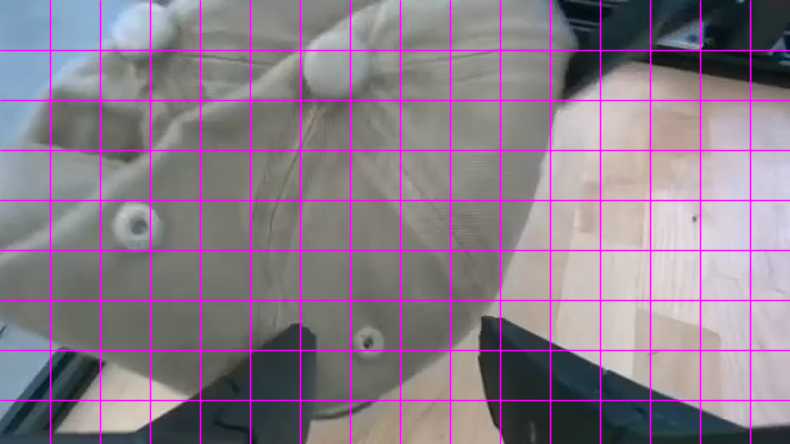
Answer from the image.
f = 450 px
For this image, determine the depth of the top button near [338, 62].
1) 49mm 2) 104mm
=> 2
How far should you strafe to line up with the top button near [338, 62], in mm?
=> left by 13mm
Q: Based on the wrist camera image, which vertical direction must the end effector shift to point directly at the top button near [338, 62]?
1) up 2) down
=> 1
